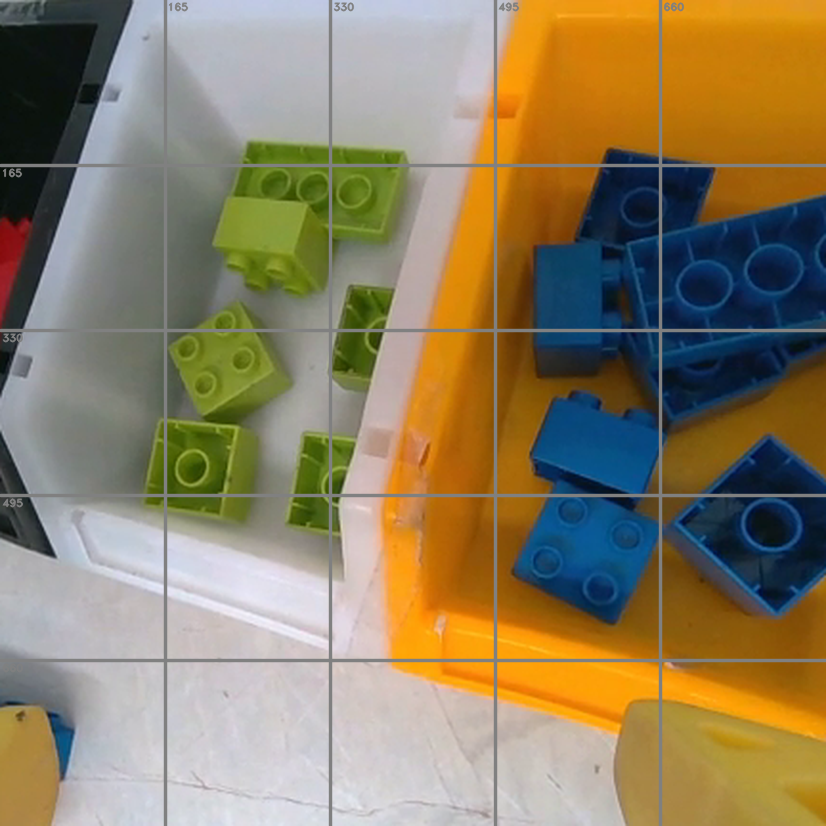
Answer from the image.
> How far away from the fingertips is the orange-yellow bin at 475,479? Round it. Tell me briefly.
Around 5 in, I'd say.
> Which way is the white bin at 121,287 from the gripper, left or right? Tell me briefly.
From what I can see, left.
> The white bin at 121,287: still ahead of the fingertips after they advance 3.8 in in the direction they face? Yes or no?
yes
